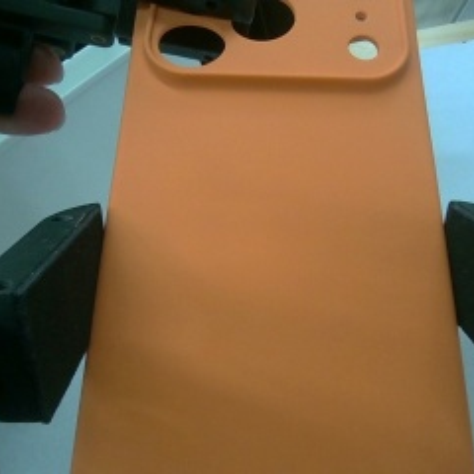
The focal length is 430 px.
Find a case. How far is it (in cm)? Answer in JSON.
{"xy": [273, 275], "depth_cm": 8.0}
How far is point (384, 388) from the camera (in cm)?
7.2
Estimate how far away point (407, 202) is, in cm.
8.6
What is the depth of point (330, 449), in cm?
7.0
